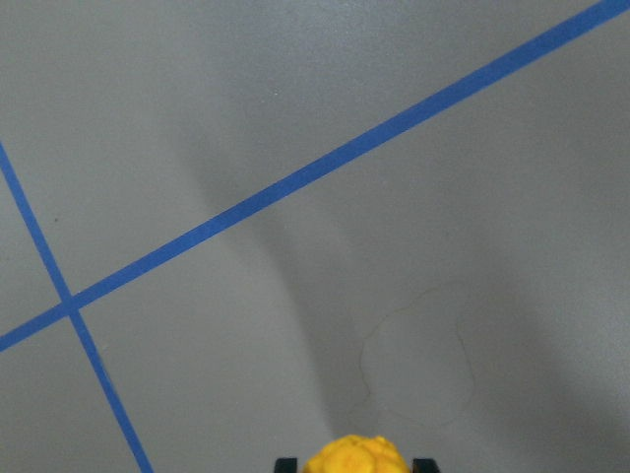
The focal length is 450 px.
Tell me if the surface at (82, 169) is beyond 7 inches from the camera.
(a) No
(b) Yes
b

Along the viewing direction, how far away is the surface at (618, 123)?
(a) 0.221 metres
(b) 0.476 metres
a

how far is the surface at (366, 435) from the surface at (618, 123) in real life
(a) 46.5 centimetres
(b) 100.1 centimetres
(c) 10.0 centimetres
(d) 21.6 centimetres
d

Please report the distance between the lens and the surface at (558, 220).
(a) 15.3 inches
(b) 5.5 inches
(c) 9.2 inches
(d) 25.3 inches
c

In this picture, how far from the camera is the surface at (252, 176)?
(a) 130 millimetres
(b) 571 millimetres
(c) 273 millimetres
c

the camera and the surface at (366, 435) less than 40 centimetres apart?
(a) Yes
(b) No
a

